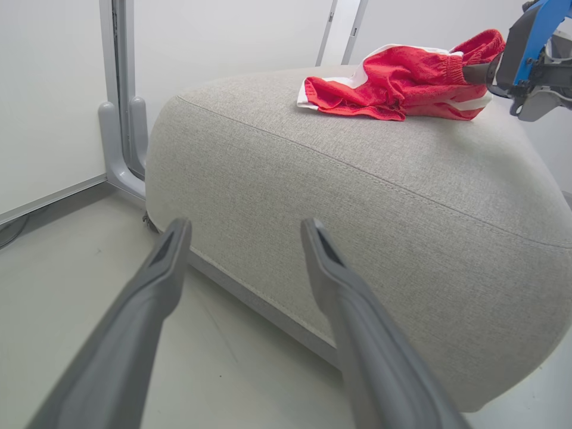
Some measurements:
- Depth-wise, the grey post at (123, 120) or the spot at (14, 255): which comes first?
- the spot at (14, 255)
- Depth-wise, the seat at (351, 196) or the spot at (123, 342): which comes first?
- the spot at (123, 342)
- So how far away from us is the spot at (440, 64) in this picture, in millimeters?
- 349 millimeters
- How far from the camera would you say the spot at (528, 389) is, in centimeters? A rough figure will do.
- 53 centimeters
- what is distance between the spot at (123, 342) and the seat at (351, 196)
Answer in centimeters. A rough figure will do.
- 26 centimeters
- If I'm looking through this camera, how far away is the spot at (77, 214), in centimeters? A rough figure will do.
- 60 centimeters
